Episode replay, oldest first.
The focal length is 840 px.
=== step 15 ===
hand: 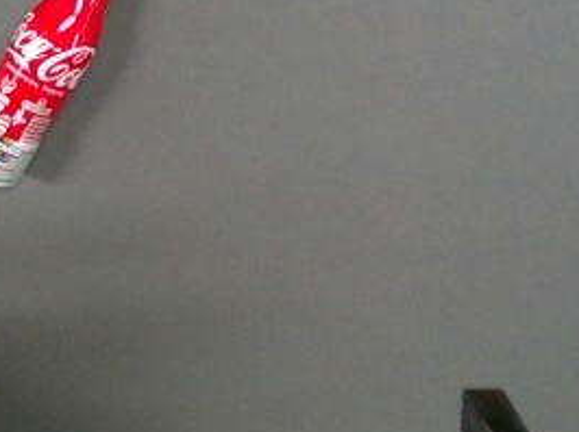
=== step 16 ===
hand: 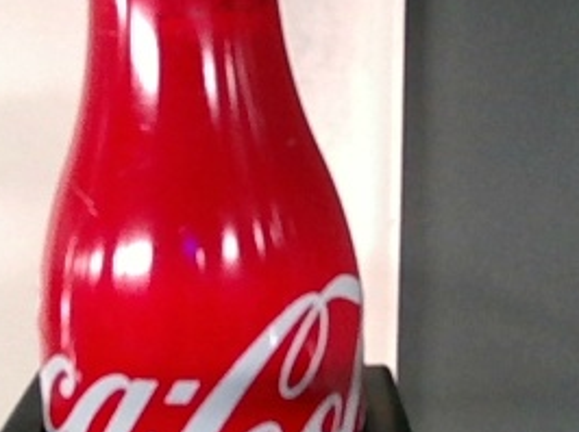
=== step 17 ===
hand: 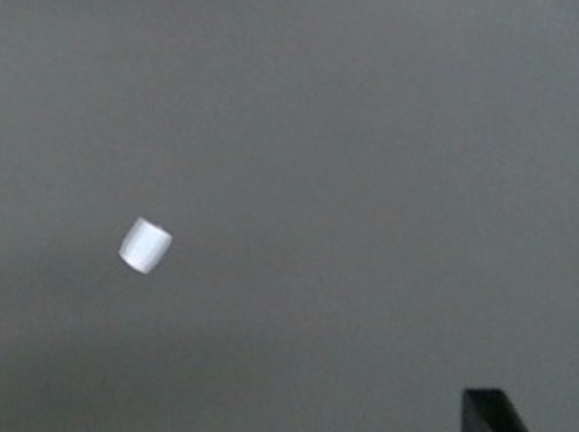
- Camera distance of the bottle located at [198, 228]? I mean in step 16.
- 0.106 metres
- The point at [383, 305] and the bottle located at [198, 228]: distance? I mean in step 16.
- 0.183 metres
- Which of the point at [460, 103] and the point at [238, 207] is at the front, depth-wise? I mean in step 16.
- the point at [238, 207]
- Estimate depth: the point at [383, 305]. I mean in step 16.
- 0.282 metres
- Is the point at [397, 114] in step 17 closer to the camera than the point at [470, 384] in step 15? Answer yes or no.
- yes
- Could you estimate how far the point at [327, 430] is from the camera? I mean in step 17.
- 0.552 metres
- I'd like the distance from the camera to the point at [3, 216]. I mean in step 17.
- 0.521 metres
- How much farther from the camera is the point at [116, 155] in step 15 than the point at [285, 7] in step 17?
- 0.110 metres
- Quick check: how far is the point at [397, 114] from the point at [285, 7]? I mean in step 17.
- 0.094 metres
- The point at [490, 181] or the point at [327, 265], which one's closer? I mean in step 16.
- the point at [327, 265]
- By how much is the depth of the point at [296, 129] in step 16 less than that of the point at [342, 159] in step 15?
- 0.500 metres
